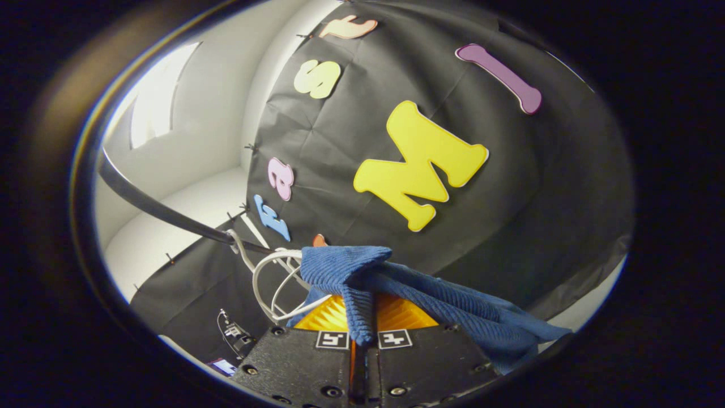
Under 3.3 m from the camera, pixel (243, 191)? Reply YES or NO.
YES.
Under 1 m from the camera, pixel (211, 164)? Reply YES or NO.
NO.
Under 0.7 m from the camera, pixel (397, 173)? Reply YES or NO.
YES.
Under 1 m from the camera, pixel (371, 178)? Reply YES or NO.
YES.
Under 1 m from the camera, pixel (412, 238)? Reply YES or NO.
YES.
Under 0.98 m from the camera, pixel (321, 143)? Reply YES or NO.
YES.
